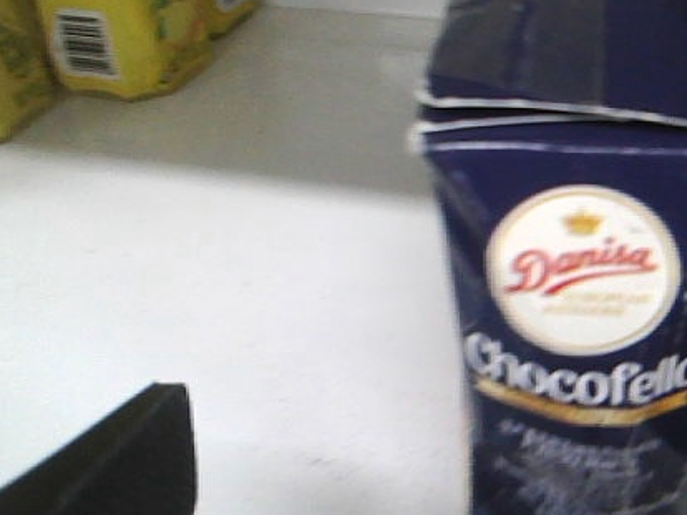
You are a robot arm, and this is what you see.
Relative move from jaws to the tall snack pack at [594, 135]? right by 0.015 m, up by 0.048 m and back by 0.008 m
